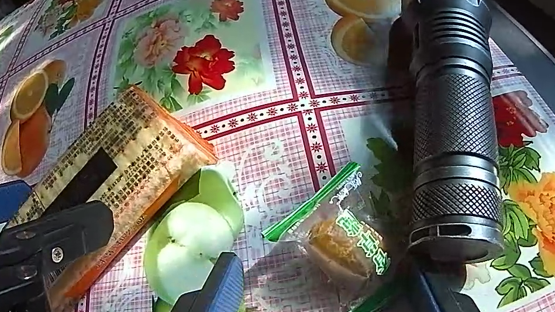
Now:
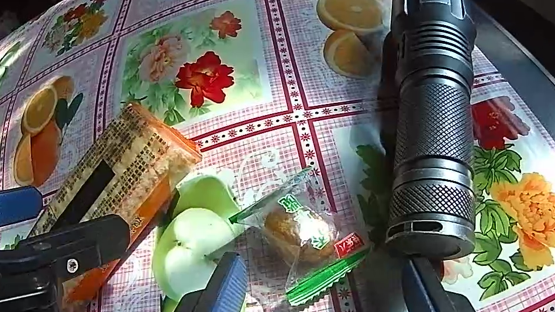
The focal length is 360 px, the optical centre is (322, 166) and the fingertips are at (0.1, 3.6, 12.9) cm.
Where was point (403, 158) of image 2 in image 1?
[426, 154]
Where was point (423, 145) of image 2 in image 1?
[446, 141]
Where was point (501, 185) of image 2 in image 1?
[520, 185]
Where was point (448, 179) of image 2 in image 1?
[475, 178]
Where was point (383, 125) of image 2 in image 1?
[393, 117]
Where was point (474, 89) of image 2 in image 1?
[491, 81]
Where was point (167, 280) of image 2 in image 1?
[160, 280]
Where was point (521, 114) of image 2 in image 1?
[538, 110]
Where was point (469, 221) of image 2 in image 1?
[499, 223]
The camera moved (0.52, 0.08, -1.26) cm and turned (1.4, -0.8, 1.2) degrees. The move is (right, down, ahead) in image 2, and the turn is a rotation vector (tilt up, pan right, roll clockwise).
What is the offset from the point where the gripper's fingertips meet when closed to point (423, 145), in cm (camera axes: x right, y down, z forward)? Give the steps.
Match in image 1: (446, 141)
Lens distortion: too large to triangulate
Depth ≈ 13.2 cm
Right of the camera = (x - centre x) · depth / focal length = (423 - 322) · 13.2 / 360 = 3.7 cm
Down from the camera = (y - centre y) · depth / focal length = (145 - 166) · 13.2 / 360 = -0.8 cm
Offset = (right, down, depth) - fingertips = (3.7, -0.8, 13.2) - (0.1, 3.6, 12.9) = (3.6, -4.4, 0.3) cm
Would closing now pinch that exact spot? no
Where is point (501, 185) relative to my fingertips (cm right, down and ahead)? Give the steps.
Match in image 1: (520, 185)
Lens distortion: too large to triangulate
Depth ≈ 14.5 cm
Right of the camera ≈ 7.9 cm
Down from the camera ≈ 0.8 cm
Offset = (right, down, depth) - fingertips = (7.9, 0.8, 14.5) - (0.1, 3.6, 12.9) = (7.8, -2.8, 1.6) cm
Would closing now pinch that exact spot? no
